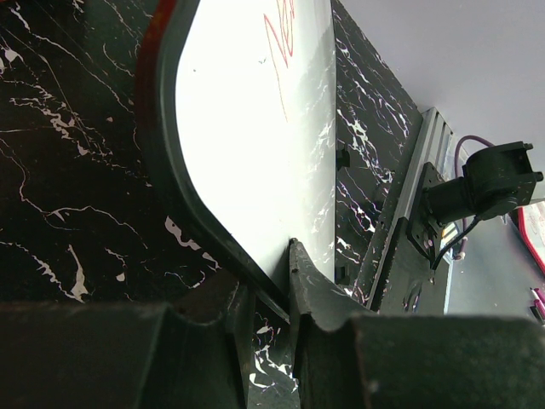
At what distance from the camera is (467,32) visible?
616 mm

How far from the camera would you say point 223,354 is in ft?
0.234

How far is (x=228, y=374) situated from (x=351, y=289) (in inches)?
12.18

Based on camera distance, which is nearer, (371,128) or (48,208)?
(48,208)

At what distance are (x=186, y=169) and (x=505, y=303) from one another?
73.8 centimetres

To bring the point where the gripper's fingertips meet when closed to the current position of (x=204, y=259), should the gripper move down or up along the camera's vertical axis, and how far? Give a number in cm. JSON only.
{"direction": "down", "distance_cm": 2.3}

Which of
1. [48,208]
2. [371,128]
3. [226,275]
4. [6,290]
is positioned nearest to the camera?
[226,275]

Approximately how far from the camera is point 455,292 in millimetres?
511

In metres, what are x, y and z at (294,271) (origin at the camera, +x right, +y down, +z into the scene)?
(0.007, 0.022, 0.115)

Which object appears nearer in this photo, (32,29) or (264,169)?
(264,169)

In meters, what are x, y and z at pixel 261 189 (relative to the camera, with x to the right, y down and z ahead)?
(-0.004, -0.006, 0.110)

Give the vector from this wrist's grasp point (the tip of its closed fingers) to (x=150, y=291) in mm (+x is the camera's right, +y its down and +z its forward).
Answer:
(-87, 41, 89)

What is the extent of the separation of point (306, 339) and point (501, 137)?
0.848 m

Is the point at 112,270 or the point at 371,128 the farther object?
the point at 371,128

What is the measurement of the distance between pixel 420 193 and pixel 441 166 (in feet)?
0.528

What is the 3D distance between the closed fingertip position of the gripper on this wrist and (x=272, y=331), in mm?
166

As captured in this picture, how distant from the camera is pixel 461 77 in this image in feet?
2.206

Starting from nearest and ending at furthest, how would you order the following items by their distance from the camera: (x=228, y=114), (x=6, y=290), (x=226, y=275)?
(x=228, y=114)
(x=226, y=275)
(x=6, y=290)

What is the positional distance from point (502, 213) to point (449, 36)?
0.383 m

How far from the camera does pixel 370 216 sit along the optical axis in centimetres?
44.3

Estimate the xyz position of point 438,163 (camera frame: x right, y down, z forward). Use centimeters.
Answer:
(32.4, -8.7, 64.7)

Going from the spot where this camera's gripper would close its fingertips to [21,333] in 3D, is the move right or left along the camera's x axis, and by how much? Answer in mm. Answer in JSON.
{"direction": "left", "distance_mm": 23}

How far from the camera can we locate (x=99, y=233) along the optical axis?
230 millimetres

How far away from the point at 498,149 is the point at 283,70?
0.414 m

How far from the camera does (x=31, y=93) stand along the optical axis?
0.233 m

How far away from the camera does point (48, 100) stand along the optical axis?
0.239 metres

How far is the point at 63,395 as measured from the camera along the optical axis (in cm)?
2.8
